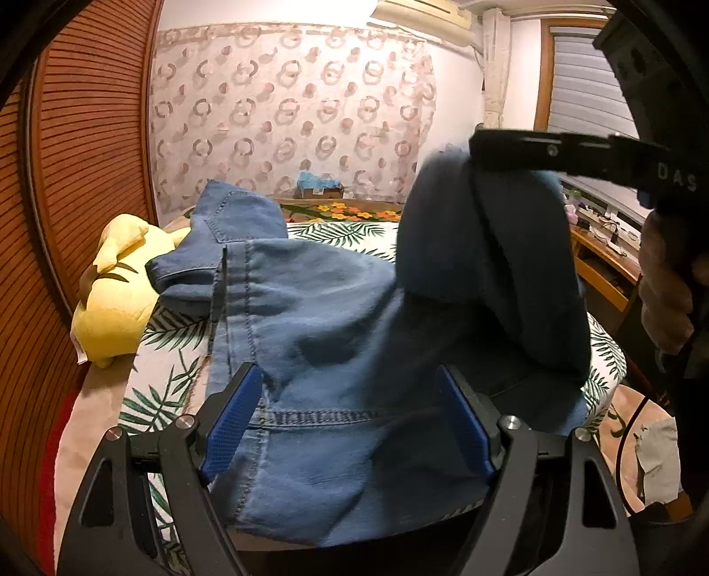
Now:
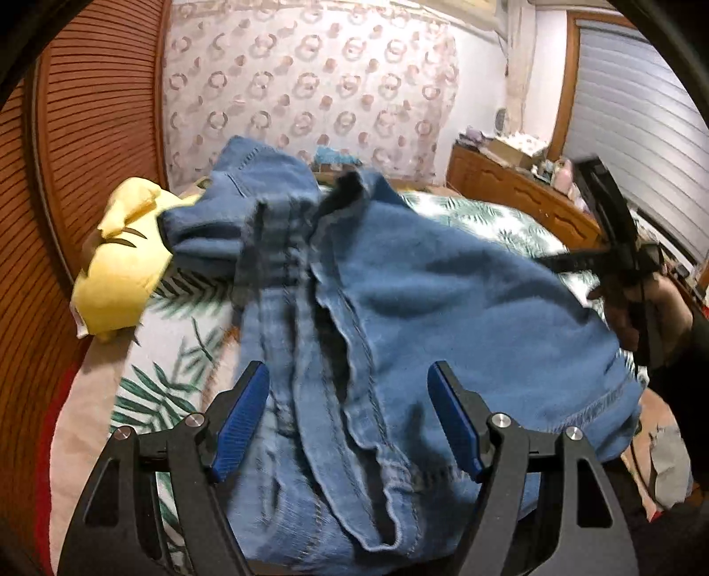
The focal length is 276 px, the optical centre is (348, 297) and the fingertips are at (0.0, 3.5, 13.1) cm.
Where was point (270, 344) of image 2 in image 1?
[235, 360]
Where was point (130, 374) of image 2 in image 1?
[131, 394]
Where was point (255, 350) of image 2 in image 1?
[224, 367]
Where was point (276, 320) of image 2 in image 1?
[240, 340]
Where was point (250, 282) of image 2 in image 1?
[220, 314]
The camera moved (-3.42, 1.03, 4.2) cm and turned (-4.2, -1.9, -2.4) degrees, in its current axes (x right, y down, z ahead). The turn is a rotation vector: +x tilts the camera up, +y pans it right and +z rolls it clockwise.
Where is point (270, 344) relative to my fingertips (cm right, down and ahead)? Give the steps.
Same point in image 1: (235, 360)
Lens distortion: too large to triangulate
Depth by eye ≈ 13.0 cm
Right of the camera ≈ -3.8 cm
Down from the camera ≈ 2.3 cm
Offset = (right, down, depth) - fingertips = (-3.8, 2.3, 13.0) - (0.0, 3.5, 13.1) = (-3.8, -1.2, -0.1) cm
Between the fingers? maybe
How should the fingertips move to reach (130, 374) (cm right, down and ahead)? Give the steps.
Same point in image 1: (131, 394)
Lens distortion: too large to triangulate
Depth by eye ≈ 13.7 cm
Right of the camera ≈ -14.7 cm
Down from the camera ≈ 5.1 cm
Offset = (right, down, depth) - fingertips = (-14.7, 5.1, 13.7) - (0.0, 3.5, 13.1) = (-14.7, 1.6, 0.6) cm
Between the fingers? no
